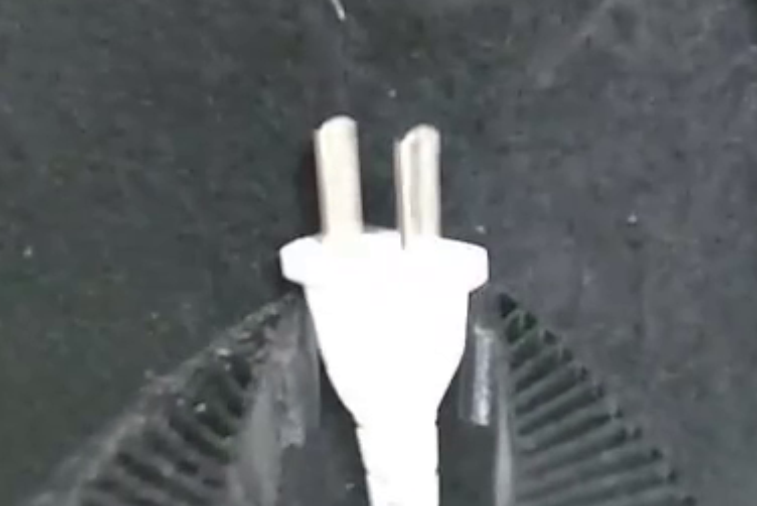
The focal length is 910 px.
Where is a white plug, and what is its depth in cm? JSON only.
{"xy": [379, 277], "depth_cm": 11.0}
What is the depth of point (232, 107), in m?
0.11
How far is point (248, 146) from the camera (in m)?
0.11
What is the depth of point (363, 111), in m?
0.11
